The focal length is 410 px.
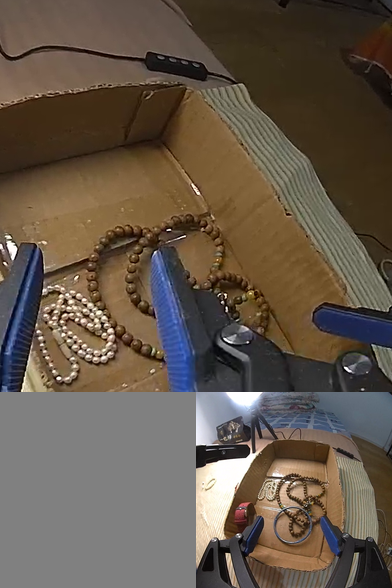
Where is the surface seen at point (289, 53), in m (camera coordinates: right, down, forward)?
(0.347, -0.487, 1.368)

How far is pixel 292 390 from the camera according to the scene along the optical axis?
0.071 m

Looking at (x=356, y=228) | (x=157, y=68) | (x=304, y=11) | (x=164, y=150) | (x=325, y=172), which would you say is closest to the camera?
(x=164, y=150)

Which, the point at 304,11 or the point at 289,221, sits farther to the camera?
the point at 304,11

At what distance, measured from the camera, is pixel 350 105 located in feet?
4.361

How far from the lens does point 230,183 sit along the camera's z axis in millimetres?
294

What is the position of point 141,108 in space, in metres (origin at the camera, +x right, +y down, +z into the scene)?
(-0.038, -0.063, 0.288)

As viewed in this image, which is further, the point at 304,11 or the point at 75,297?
the point at 304,11

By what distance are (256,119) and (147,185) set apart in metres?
0.168

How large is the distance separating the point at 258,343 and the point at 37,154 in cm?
22.3

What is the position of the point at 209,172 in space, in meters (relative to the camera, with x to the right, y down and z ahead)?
(0.010, -0.017, 0.305)

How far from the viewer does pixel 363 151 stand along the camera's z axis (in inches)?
46.66

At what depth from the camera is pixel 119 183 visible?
0.290 metres

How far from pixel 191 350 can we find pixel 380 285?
1.171 ft

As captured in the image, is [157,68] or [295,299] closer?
[295,299]

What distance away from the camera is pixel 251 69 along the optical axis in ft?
3.925

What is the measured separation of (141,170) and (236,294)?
0.380 feet

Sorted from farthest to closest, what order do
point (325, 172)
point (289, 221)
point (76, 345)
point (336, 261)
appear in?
point (325, 172)
point (336, 261)
point (289, 221)
point (76, 345)

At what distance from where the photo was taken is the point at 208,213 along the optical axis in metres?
0.311

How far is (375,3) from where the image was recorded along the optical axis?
2.564 m

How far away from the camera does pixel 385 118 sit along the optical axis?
1.396 metres

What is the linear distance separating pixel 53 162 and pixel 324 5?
81.46 inches

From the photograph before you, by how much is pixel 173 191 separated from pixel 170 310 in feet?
0.704
